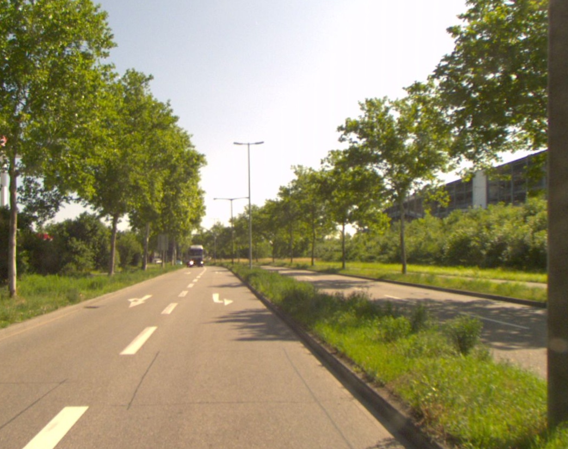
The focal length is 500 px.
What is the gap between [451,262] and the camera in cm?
4963

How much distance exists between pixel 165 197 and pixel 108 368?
33.0 meters

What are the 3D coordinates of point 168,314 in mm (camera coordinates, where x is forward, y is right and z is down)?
(14144, -3516, 2649)

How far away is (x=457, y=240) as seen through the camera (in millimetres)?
49493

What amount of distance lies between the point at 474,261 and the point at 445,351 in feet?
137

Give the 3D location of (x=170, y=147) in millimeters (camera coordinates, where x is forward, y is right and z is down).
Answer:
(28076, -6743, -4364)

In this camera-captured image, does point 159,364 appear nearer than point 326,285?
Yes

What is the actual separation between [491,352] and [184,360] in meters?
5.34

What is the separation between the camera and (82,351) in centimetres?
853

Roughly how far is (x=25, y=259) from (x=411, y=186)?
26.6 meters

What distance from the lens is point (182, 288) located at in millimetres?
25148

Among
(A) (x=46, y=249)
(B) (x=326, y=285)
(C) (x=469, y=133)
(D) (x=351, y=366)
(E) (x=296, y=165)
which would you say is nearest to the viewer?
(D) (x=351, y=366)

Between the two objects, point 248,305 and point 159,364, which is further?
point 248,305

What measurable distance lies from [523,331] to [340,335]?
18.1ft

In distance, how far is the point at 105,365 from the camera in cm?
743

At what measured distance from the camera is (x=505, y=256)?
4057 cm

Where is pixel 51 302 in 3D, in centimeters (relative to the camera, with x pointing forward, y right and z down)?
(1474, -750, 249)

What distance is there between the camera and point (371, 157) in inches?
1265

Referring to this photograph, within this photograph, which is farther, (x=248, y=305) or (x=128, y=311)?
(x=248, y=305)

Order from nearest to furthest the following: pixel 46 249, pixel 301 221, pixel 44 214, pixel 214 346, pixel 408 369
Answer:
pixel 408 369 < pixel 214 346 < pixel 44 214 < pixel 46 249 < pixel 301 221

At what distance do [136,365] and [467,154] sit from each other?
1716 centimetres

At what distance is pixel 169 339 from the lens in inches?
381

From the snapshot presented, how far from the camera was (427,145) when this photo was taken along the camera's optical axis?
31.2m
